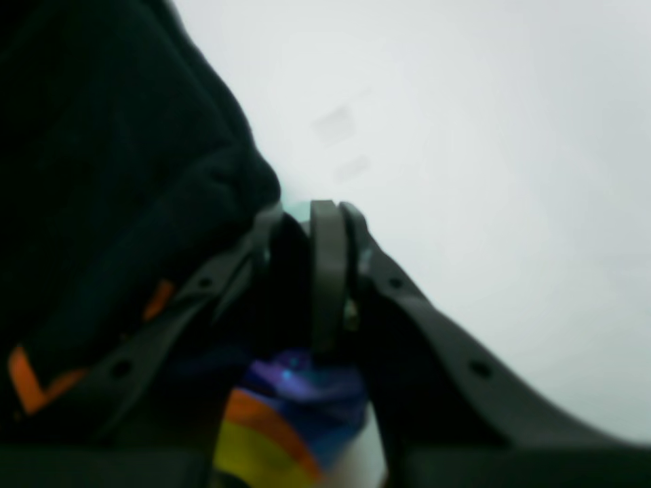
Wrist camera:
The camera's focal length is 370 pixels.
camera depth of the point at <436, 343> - 6.7 centimetres
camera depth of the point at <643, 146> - 10.4 centimetres
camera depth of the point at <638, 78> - 10.4 centimetres
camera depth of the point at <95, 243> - 16.1 centimetres
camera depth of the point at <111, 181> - 15.6 centimetres
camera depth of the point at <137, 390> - 5.4 centimetres
